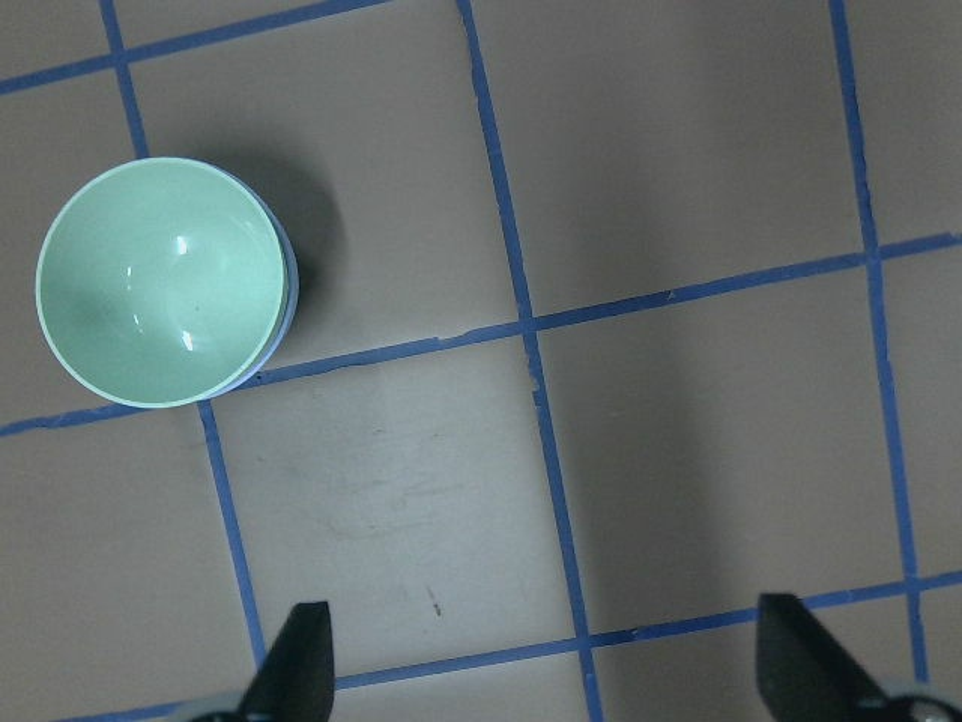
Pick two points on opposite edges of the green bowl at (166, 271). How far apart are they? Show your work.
Real span ~ 14.9 cm
Edge pixels: (166, 158), (166, 406)
Span in the image = 406 - 158 = 248 px
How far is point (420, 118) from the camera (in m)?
0.48
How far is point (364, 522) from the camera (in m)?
0.51
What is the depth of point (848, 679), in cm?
11.2
